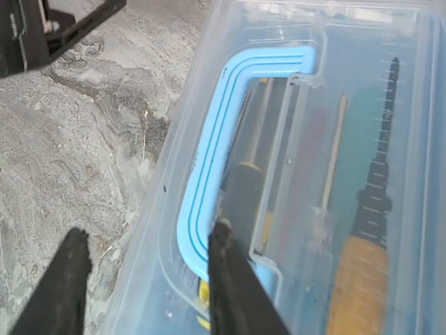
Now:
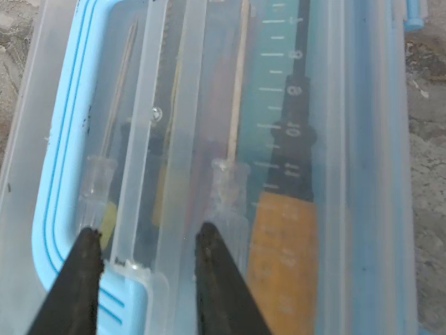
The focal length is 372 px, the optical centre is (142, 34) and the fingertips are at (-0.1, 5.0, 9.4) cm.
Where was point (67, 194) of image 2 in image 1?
[209, 205]
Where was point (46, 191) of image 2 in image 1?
[190, 200]
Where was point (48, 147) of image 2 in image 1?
[194, 168]
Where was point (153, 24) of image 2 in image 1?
[290, 101]
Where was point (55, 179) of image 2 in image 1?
[199, 192]
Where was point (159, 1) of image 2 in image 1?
[294, 86]
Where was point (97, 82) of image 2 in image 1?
[234, 130]
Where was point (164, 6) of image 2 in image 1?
[299, 91]
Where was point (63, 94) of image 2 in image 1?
[208, 133]
